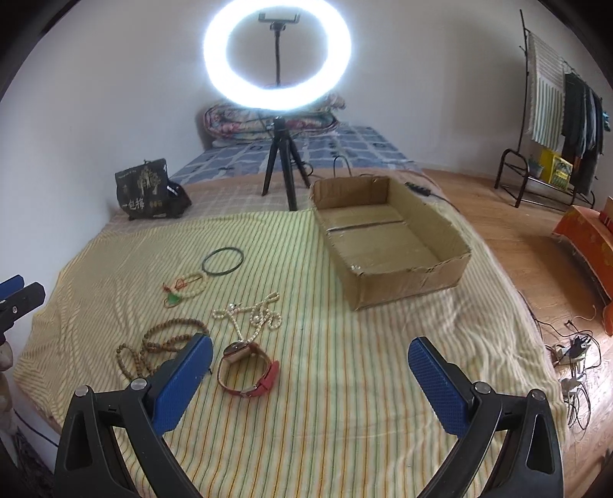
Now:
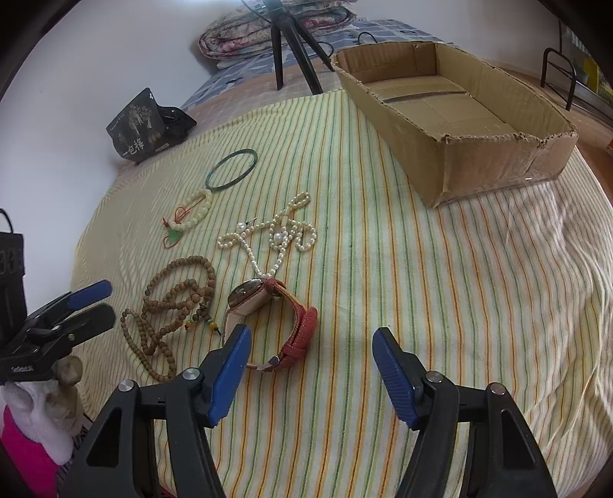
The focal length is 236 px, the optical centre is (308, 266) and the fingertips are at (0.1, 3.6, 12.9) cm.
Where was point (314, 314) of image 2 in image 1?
[278, 365]
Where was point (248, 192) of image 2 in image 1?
[236, 283]
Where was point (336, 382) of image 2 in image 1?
[289, 405]
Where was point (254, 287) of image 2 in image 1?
[242, 345]
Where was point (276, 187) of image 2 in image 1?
[257, 284]
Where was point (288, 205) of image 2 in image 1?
[264, 299]
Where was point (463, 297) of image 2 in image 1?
[368, 361]
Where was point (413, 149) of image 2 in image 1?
[345, 276]
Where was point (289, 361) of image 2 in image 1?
[261, 390]
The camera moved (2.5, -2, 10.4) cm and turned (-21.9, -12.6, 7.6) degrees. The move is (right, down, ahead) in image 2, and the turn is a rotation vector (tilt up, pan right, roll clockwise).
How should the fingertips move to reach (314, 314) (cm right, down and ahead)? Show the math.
Match in image 1: (278, 365)
Lens distortion: too large to triangulate
Estimated depth ≈ 13.8 cm
Right of the camera = (x − centre x) × depth ÷ focal length = (314 − 308) × 13.8 ÷ 236 = 0.4 cm
Down from the camera = (y − centre y) × depth ÷ focal length = (314 − 266) × 13.8 ÷ 236 = 2.8 cm
Offset = (right, down, depth) − fingertips = (0.4, 2.8, 13.8) − (0.1, 3.6, 12.9) = (0.3, -0.8, 0.9) cm
Would the fingertips close on that exact spot? maybe
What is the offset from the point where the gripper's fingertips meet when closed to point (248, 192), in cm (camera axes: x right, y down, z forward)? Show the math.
Match in image 1: (236, 283)
Lens distortion: small
Without the rotation = (236, 283) rotated by (21.9, 12.6, -7.6) degrees = (285, 198)
Disparity in x = 285 − 248 = 37 px
Pixels from centre = 285 − 308 = -23 px
Depth = (focal length × move right − pixels from centre × move ahead) ÷ disparity = (236 × 2.5 − (-23) × 10.4) ÷ 37 = (590 − (-239.2)) ÷ 37 = 829.2 ÷ 37 = 22.4 cm
Right of the camera ≈ -6.0 cm
Down from the camera ≈ -7.4 cm
Offset = (right, down, depth) − fingertips = (-6.0, -7.4, 22.4) − (0.1, 3.6, 12.9) = (-6.1, -11.0, 9.5) cm
Would the fingertips close on that exact spot? no
